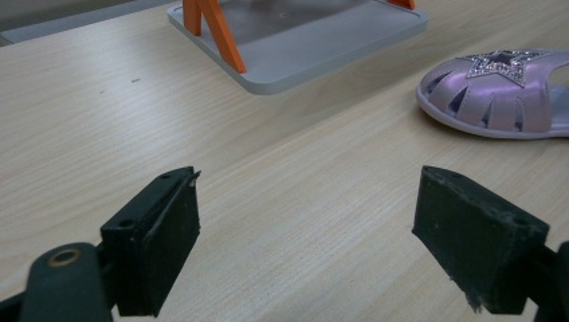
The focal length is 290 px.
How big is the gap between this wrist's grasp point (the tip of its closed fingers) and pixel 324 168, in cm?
8.2

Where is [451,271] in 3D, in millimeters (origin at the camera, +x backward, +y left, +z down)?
(-80, -46, 31)

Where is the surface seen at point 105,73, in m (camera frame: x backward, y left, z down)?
(-0.296, 0.183, -0.090)

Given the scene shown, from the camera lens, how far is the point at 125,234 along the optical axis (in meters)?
0.06

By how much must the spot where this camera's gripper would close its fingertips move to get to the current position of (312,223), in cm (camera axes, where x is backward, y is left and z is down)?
(-5.1, -0.6, 2.8)

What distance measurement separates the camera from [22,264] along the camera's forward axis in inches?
5.93

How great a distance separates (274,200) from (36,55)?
34.7cm

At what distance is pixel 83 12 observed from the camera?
125.0 centimetres

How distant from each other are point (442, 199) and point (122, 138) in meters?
0.22

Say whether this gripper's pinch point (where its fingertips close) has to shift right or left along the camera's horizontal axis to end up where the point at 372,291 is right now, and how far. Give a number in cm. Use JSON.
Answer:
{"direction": "right", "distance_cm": 3.2}

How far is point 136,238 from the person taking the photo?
0.209ft

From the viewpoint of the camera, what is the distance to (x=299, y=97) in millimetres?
251

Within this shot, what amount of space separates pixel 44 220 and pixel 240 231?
118mm

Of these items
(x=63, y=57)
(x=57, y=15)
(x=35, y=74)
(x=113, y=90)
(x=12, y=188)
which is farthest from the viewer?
(x=57, y=15)

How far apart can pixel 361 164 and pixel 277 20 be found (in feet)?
0.80

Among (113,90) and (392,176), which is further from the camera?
(113,90)

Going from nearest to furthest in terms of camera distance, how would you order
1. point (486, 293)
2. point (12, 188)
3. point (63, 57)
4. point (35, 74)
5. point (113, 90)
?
point (486, 293) < point (12, 188) < point (113, 90) < point (35, 74) < point (63, 57)

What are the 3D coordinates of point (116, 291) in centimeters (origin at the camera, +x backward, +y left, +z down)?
(-6.6, 3.9, 3.0)

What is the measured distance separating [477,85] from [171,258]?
218 millimetres

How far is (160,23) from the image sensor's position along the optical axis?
1.240 ft

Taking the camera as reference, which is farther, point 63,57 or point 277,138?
point 63,57

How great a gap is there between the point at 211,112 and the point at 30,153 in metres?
0.14

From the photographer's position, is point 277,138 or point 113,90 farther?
point 113,90

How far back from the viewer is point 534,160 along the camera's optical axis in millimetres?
191

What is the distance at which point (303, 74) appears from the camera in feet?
0.87

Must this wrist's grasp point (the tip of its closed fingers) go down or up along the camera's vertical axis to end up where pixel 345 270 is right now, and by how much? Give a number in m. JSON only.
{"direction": "down", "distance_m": 0.047}

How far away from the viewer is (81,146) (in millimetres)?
217
